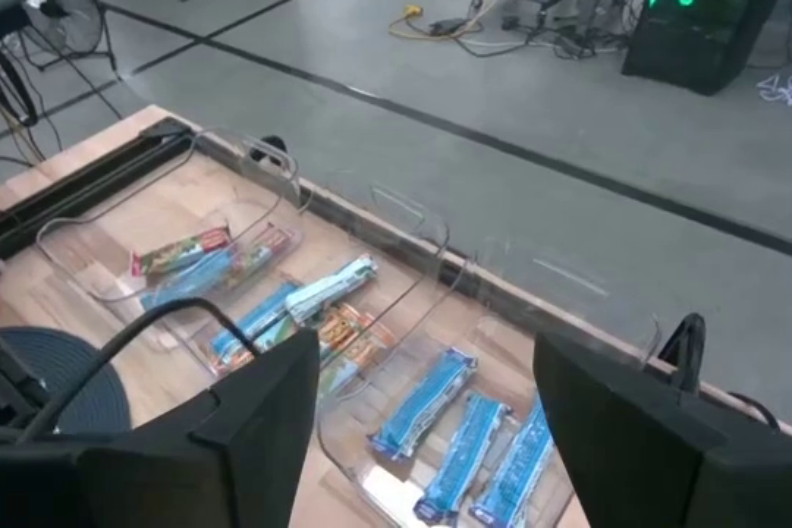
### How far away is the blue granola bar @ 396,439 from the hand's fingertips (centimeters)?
The fingertips are 33.6 cm from the blue granola bar @ 396,439.

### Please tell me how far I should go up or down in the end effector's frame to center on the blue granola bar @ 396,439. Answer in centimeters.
The up/down offset of the blue granola bar @ 396,439 from the tool axis, in the gripper frame, is 23.3 cm down.

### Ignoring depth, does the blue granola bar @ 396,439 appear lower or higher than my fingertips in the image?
In the image, the blue granola bar @ 396,439 appears lower than the fingertips.

